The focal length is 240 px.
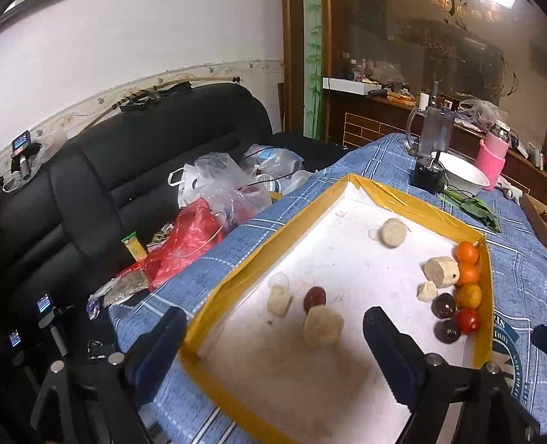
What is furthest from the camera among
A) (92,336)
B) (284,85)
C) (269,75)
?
(269,75)

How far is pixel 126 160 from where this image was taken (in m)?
0.687

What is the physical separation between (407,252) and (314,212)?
0.420 feet

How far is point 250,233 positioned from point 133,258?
2.092ft

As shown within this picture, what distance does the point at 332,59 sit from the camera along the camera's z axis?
0.952 meters

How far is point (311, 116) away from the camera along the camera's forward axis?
134.5cm

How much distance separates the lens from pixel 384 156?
0.489 m

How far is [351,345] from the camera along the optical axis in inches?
6.74

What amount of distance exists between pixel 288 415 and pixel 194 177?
737mm

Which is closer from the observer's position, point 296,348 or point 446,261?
point 296,348

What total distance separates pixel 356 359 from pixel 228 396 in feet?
0.347

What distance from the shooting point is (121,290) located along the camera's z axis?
0.589 m

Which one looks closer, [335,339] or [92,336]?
[335,339]

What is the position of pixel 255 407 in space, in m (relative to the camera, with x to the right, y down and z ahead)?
(-0.014, 0.132, 0.131)

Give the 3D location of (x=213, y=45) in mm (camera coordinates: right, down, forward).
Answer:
(-312, -952, 969)

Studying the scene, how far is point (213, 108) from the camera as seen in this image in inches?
36.14

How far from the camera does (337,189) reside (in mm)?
311

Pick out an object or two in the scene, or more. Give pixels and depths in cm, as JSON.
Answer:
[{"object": "dark red fruit", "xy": [315, 298], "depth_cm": 19.2}]
